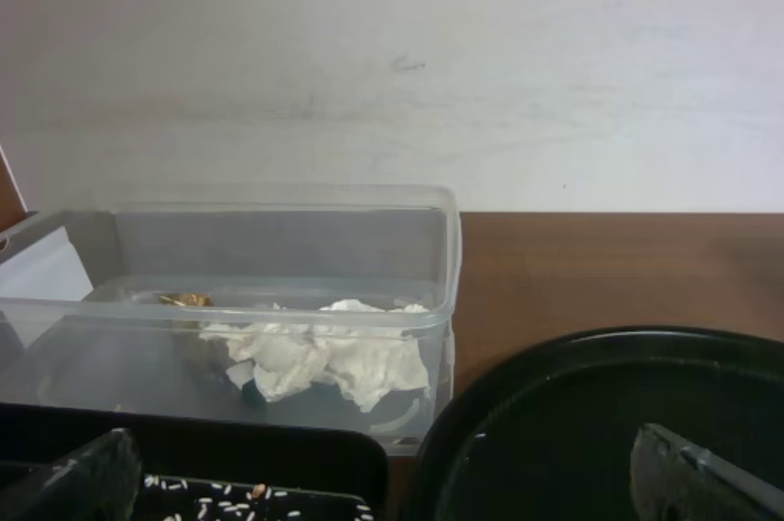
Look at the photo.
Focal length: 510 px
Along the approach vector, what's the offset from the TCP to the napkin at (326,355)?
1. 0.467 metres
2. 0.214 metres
2
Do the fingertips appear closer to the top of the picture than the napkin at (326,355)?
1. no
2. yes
1
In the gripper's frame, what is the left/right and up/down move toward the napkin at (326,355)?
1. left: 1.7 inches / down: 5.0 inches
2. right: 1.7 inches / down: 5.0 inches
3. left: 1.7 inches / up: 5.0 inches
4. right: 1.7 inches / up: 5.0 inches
1
